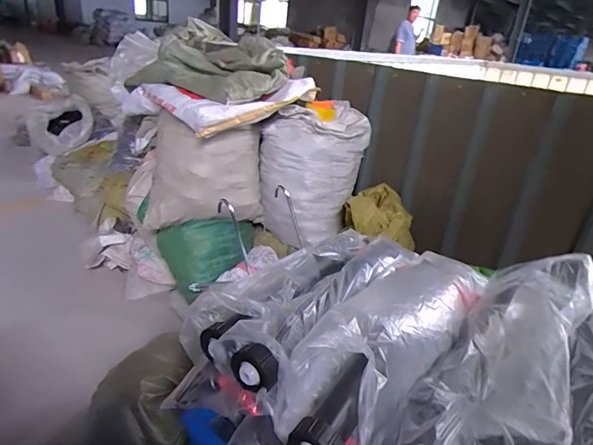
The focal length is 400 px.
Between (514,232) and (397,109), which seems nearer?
(514,232)

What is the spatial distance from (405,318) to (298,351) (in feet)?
0.528

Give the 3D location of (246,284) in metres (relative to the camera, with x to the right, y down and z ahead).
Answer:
(-0.092, 0.115, 0.737)

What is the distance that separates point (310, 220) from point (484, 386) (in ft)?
3.642

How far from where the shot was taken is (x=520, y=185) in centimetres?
144.3

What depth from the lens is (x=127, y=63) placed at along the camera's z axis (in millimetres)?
2195

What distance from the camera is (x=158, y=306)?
1808 millimetres

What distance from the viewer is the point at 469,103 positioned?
1.484 metres

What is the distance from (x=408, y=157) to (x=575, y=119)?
2.024 ft

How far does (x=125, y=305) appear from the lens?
1.794 meters

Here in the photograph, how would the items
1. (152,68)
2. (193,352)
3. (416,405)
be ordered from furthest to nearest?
1. (152,68)
2. (193,352)
3. (416,405)

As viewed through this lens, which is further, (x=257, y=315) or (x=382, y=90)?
(x=382, y=90)

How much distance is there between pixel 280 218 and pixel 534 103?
1008 mm

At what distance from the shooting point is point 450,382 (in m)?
0.548

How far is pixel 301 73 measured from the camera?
184.1 cm

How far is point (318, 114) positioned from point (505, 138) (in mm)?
696

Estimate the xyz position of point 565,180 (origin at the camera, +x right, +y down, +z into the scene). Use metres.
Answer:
(0.868, -0.134, 1.289)

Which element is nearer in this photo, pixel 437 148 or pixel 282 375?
pixel 282 375

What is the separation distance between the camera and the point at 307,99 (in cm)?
161.7

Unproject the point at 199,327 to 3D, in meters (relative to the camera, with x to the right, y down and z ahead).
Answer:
(-0.166, 0.180, 0.682)

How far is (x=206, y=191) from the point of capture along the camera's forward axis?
5.030 feet

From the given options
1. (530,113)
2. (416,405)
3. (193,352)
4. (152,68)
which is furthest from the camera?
(152,68)

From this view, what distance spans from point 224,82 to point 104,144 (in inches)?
55.40
